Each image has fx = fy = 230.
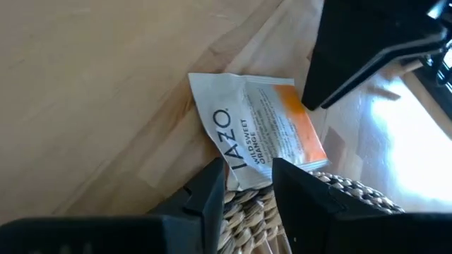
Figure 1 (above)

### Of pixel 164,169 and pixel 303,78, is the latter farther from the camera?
Yep.

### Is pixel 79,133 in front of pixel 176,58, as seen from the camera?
Yep.

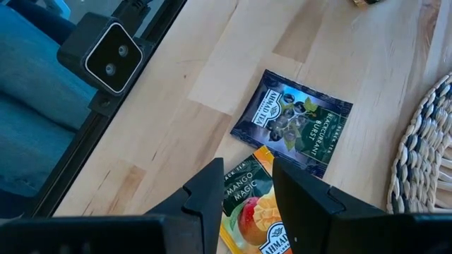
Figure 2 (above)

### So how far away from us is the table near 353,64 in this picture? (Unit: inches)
7.7 inches.

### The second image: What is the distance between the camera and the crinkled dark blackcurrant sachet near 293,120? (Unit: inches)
7.1 inches.

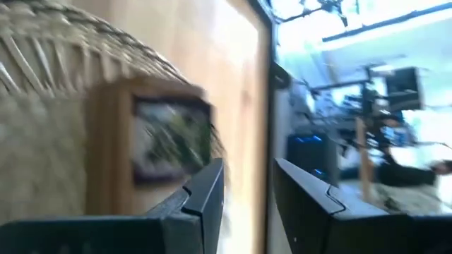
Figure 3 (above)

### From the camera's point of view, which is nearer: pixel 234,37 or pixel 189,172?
Pixel 189,172.

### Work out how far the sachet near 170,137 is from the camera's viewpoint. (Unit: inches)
7.2 inches.

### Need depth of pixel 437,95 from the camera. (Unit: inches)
135.5 inches.

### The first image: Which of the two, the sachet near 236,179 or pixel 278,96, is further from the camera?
Pixel 278,96.

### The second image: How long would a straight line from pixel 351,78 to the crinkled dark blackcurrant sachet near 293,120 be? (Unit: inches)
2.5 inches.

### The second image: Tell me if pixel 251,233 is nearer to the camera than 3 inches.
Nope.

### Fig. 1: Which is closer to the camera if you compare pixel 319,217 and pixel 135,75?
Pixel 319,217.

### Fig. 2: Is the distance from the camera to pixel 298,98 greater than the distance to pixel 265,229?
Yep.

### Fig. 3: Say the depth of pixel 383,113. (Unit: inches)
107.6 inches.

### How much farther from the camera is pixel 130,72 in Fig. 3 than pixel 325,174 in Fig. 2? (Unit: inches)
1.7 inches.

